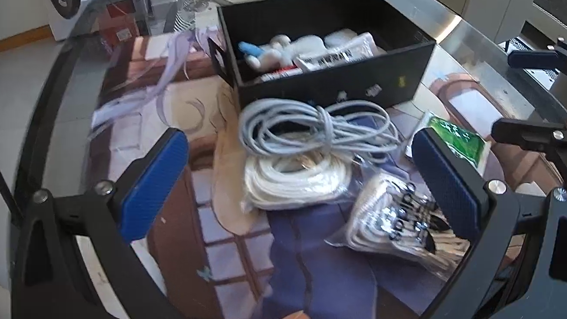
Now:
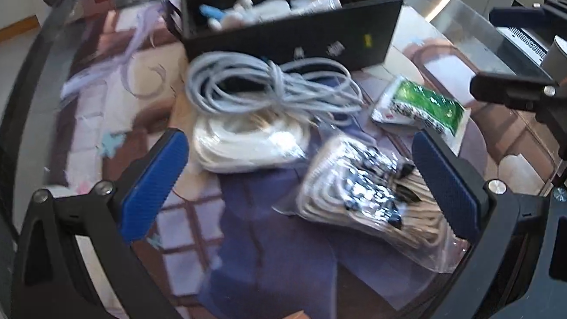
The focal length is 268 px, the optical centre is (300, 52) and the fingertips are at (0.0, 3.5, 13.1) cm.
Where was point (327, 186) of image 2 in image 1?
[373, 220]
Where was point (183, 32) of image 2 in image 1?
[233, 76]
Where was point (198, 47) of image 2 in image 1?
[251, 94]
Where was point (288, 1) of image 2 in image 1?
[323, 38]
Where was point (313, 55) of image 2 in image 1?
[354, 97]
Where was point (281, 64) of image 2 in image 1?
[327, 107]
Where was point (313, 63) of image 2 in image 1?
[354, 105]
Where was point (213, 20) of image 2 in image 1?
[252, 57]
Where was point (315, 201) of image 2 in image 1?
[362, 233]
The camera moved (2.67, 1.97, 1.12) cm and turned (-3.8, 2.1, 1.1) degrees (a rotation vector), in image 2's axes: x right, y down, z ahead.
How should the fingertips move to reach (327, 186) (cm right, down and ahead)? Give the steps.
Same point in image 1: (373, 220)
Lens distortion: too large to triangulate
Depth by eye ≈ 13.0 cm
Right of the camera ≈ 1.4 cm
Down from the camera ≈ 7.2 cm
Offset = (right, down, depth) - fingertips = (1.4, 7.2, 13.0) - (0.0, 3.5, 13.1) = (1.4, 3.7, -0.1) cm
If I closed now, would that point be between the fingertips? no
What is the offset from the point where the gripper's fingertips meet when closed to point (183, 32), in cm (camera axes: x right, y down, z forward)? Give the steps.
Same point in image 1: (233, 76)
Lens distortion: too large to triangulate
Depth by eye ≈ 15.8 cm
Right of the camera ≈ -7.5 cm
Down from the camera ≈ -1.2 cm
Offset = (right, down, depth) - fingertips = (-7.5, -1.2, 15.8) - (0.0, 3.5, 13.1) = (-7.5, -4.7, 2.7) cm
If I closed now, would that point be between the fingertips? no
